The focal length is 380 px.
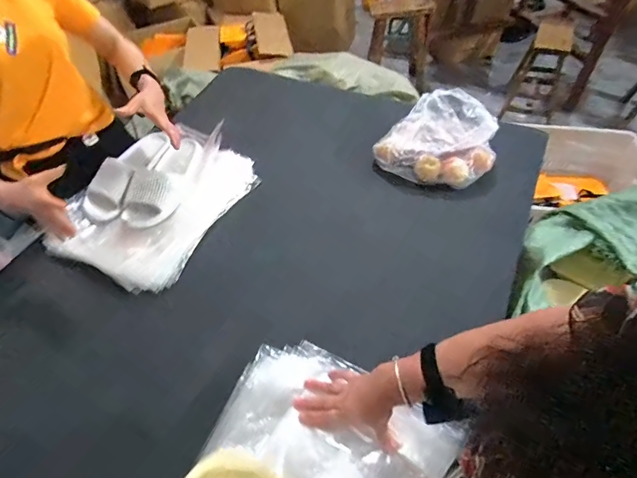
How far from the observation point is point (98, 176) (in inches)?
35.58

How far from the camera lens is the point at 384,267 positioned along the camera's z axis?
3.490 ft

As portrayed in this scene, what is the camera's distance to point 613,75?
7.315ft

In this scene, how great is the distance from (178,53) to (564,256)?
1.921 meters

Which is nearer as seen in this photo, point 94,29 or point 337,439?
point 337,439

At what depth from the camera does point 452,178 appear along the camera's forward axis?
0.839 m

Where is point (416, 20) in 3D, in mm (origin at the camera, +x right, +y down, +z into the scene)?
(543, -1210, 2101)

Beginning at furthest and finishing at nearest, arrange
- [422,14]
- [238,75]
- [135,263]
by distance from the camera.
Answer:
[422,14] → [238,75] → [135,263]

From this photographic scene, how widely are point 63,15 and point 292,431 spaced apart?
3.087 feet

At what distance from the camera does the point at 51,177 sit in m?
0.706

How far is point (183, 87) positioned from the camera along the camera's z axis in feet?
4.441

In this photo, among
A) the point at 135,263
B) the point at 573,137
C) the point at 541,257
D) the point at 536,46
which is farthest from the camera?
the point at 536,46

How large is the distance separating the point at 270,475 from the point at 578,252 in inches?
43.09

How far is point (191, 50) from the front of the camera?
209.5 centimetres

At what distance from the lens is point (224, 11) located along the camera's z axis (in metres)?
2.356

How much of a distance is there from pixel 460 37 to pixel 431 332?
205.6 cm

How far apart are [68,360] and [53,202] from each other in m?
0.322

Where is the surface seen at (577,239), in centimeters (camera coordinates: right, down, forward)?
(72.7, 0.1, 106.7)

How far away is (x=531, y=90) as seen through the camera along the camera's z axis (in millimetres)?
2159

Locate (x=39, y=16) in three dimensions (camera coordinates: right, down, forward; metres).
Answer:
(-0.555, -0.443, 0.755)

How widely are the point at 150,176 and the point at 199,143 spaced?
0.182 m

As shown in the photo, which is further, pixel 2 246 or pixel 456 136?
pixel 2 246
